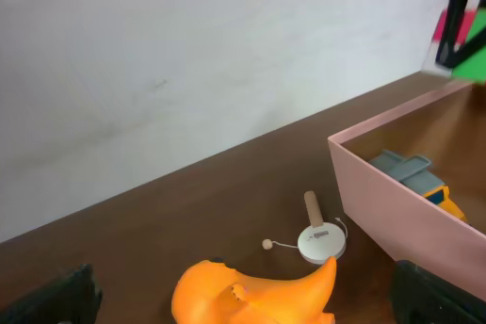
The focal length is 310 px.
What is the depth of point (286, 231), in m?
0.370
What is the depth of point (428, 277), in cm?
7.9
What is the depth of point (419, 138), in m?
0.337
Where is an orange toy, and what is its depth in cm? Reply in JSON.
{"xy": [225, 300], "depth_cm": 23.4}
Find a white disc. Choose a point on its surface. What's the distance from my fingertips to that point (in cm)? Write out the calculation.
Where the fingertips would meet: pixel (244, 278), depth ≈ 9.5 cm
White disc: pixel (322, 239), depth ≈ 32.5 cm
Ahead = object depth − fingertip depth = 32.5 − 9.5 = 23.0 cm
Right of the fingertips ≈ 8.1 cm
Down from the fingertips ≈ 4.0 cm
Straight-line distance = √(ahead² + right² + down²) = √(23.0² + 8.1² + 4.0²) = 24.7 cm
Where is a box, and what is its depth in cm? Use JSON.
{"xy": [473, 126], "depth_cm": 34.5}
